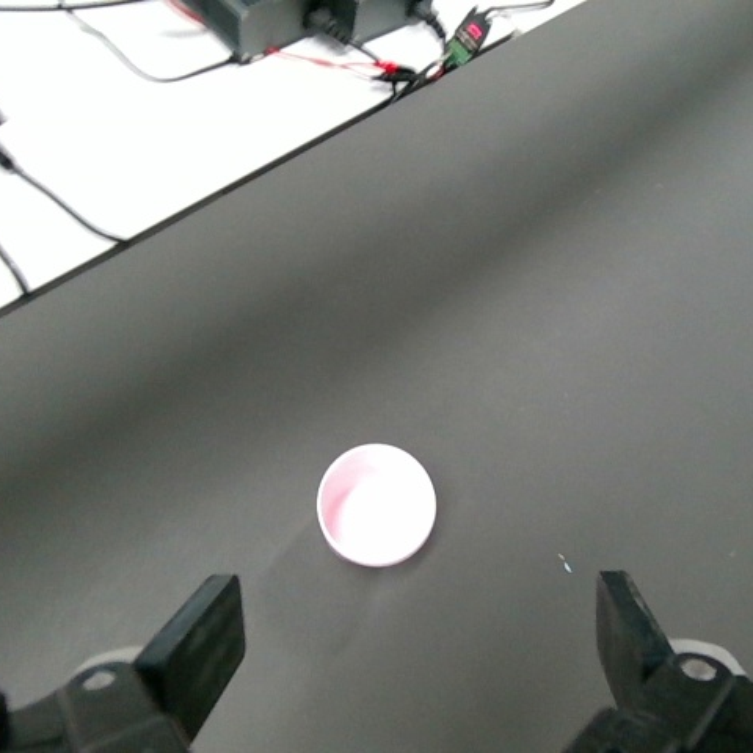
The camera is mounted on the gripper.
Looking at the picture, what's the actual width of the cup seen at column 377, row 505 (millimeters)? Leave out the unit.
88
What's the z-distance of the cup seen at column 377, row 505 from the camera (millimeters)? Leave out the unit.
459
